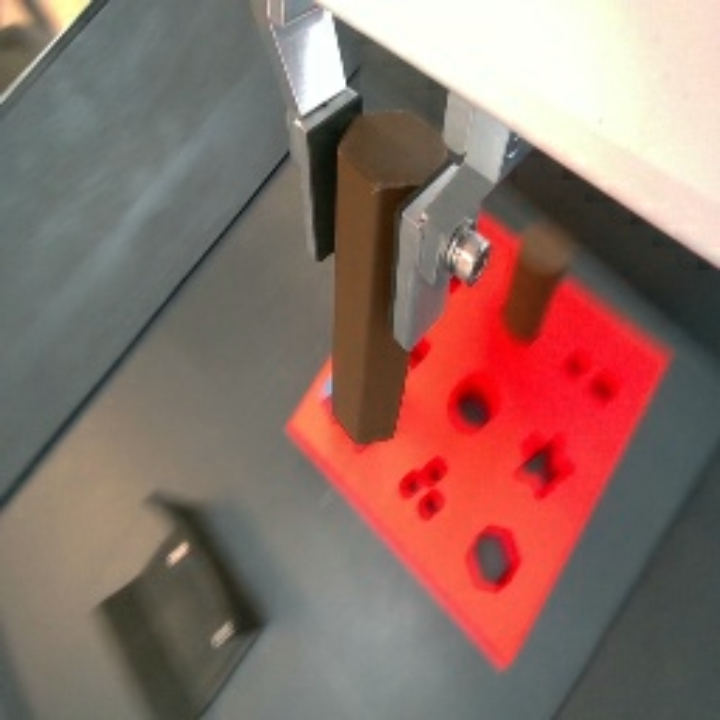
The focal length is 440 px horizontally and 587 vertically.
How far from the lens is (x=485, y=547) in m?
0.384

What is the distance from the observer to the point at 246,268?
51.1 centimetres

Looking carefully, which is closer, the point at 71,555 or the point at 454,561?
the point at 454,561

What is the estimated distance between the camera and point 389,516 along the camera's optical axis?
36.4 centimetres

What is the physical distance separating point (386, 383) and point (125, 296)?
43.2cm

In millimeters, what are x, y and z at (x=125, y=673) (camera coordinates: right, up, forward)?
(-201, -209, 385)

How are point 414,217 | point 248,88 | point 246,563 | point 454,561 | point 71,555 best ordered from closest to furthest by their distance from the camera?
point 414,217 < point 454,561 < point 246,563 < point 71,555 < point 248,88

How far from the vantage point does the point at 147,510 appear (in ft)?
1.505

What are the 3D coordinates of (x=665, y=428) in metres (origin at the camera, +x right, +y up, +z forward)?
(0.279, -0.046, 0.387)

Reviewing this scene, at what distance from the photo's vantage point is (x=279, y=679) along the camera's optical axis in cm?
39.5

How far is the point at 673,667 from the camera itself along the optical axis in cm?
31.1

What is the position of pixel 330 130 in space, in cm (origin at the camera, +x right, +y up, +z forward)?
(-0.6, 5.1, 13.0)

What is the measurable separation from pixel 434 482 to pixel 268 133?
363 millimetres

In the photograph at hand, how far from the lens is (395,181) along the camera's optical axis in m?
0.119

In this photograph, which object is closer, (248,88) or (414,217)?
(414,217)

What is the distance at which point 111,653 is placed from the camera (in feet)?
1.407

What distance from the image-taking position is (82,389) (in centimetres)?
49.9

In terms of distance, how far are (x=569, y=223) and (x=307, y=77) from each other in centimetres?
39.3

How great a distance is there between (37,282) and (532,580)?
0.529 meters

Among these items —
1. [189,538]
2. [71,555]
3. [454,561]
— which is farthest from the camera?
[71,555]

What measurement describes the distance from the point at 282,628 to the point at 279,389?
0.175 meters

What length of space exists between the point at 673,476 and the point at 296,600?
34.5 cm
